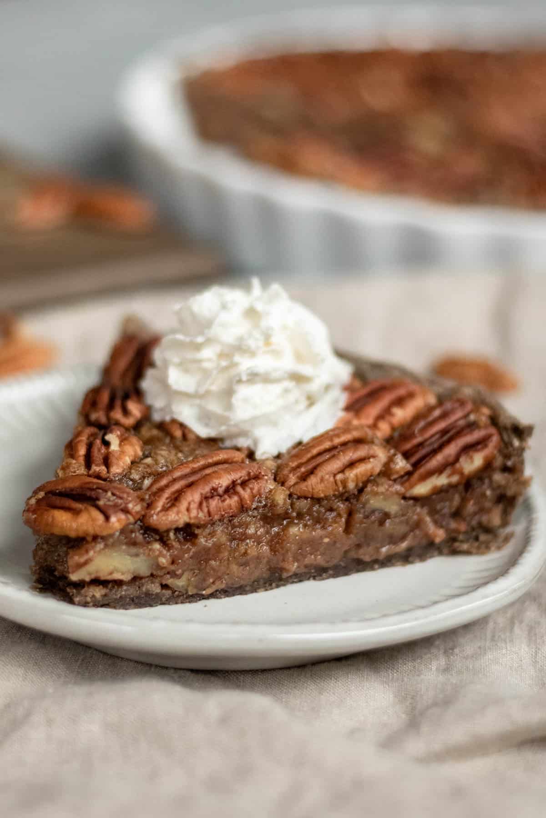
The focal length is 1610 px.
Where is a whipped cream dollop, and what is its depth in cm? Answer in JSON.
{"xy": [248, 369], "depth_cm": 38.2}
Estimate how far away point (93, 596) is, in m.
0.351
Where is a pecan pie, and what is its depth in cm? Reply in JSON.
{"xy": [269, 506], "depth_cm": 36.8}
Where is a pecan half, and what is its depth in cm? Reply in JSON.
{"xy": [337, 463], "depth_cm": 37.2}
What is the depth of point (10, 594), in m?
0.341
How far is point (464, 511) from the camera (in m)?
0.389
